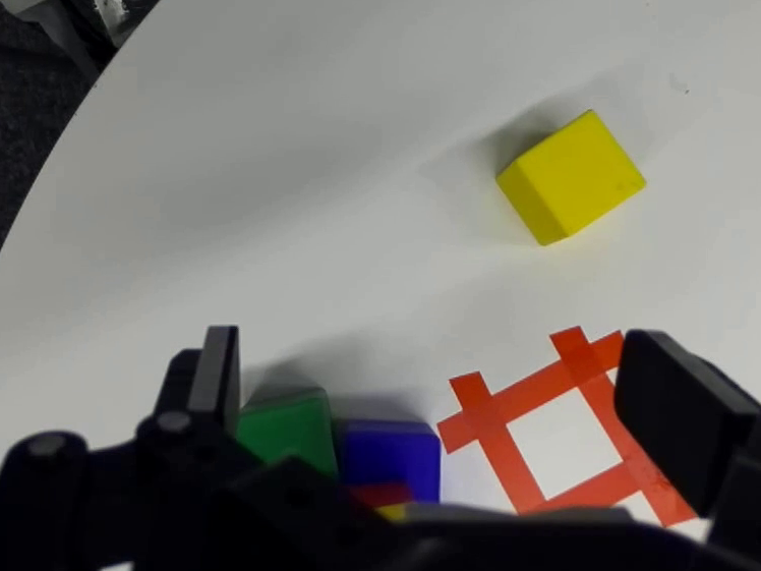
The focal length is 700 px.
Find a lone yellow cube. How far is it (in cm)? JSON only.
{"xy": [574, 178], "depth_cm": 36.2}
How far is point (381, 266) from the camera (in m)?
0.417
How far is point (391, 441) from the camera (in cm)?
35.9
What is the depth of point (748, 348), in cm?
39.5
